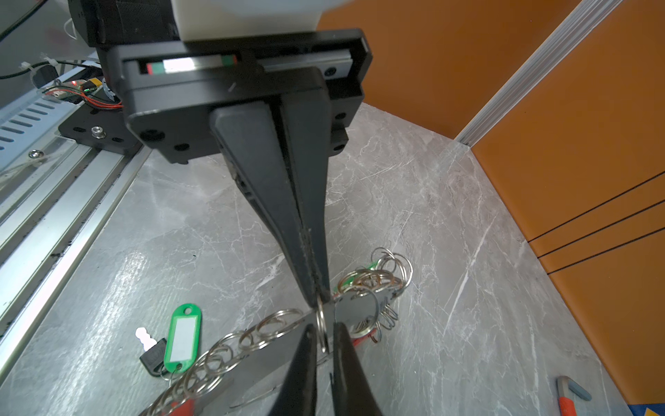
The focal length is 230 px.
Operator: To make the centring error on the green tag seen at (181, 354) worse, should the camera be rotated left or right?
Robot: Right
Operator: If each half of the frame held a separate inventory, which half's inventory, right or left, would be missing the silver key seen at (142, 334)?
Robot: Right
